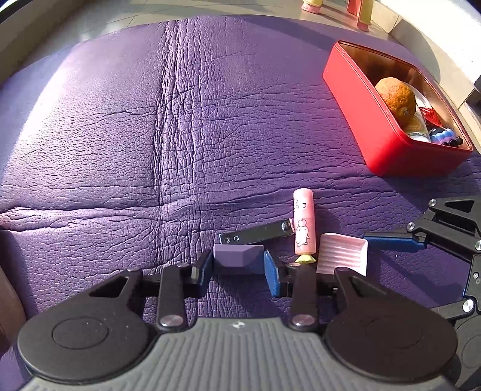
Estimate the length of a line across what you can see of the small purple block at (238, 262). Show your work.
True size ≈ 2.1 cm
Endpoints: (238, 244), (238, 274)
Apparent size = 274 - 244 = 30 px
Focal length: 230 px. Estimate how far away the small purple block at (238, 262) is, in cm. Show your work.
Depth = focal length · true size / apparent size = 230 · 2.1 / 30 = 16.1 cm
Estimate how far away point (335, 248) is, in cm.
17.1
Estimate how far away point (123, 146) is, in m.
0.21
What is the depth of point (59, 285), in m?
0.15
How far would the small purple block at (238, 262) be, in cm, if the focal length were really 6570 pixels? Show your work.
Depth = focal length · true size / apparent size = 6570 · 2.1 / 30 = 459.9 cm
